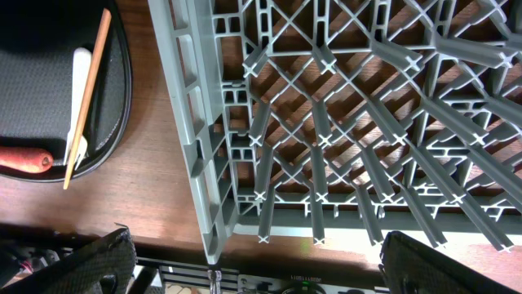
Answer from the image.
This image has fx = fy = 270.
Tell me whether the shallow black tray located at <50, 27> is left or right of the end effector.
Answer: left
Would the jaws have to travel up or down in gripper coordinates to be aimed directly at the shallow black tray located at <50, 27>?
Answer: Up.
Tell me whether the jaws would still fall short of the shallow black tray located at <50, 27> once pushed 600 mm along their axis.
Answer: No.
